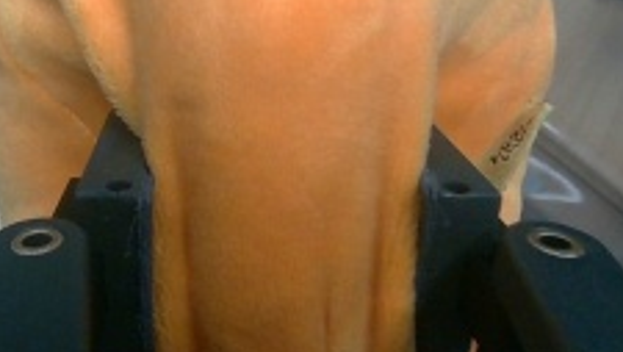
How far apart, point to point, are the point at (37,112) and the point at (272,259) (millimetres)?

Roughly 50 mm in a straight line.

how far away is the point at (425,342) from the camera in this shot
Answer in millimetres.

89 mm from the camera.

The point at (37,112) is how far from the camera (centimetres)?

Its depth is about 9.7 cm.

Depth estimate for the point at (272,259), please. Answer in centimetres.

I'd estimate 7.9 cm.

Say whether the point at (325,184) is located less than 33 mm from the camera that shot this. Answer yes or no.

no

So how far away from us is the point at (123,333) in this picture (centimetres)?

It's 7.9 cm away.

